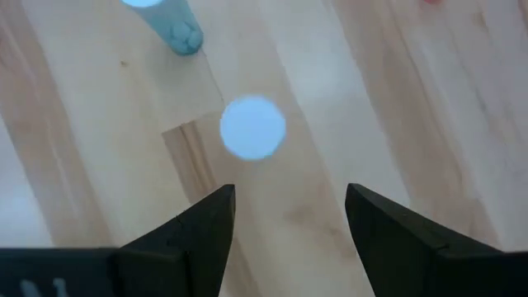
With the gripper opened to 6 centimetres, will the pale round cap at (253, 126) fit between the fingers?
yes

the depth at the pale round cap at (253, 126)?
roughly 11 centimetres

